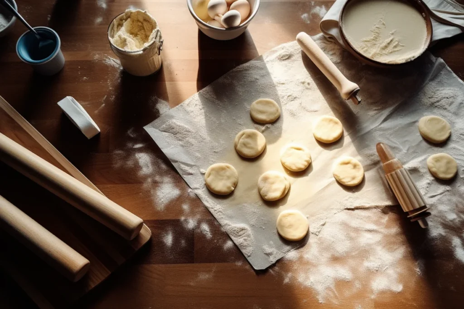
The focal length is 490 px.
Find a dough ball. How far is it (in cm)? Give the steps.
Pixel: (221, 178)
Opposite edges: (205, 177), (238, 179)
Span in pixels = sqrt((238 - 205)^2 + (179 - 177)^2) = 33 px
Physical span ≈ 5.9 cm
Depth = focal length * physical span / span in pixels = 490 * 5.9 / 33 = 87.6 cm
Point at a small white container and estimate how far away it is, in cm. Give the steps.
Pixel: (140, 56)
Opposite edges: (108, 36), (160, 65)
Span in pixels = sqrt((160 - 108)^2 + (65 - 36)^2) = 60 px
Physical span ≈ 10.8 cm
Depth = focal length * physical span / span in pixels = 490 * 10.8 / 60 = 88.2 cm
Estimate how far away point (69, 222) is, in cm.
83.1
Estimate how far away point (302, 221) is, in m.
0.849
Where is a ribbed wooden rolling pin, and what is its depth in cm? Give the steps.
Pixel: (403, 186)
Opposite edges: (379, 142), (426, 227)
Span in pixels = sqrt((426 - 379)^2 + (227 - 142)^2) = 97 px
Physical span ≈ 16.5 cm
Depth = focal length * physical span / span in pixels = 490 * 16.5 / 97 = 83.4 cm
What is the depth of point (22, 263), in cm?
80.6
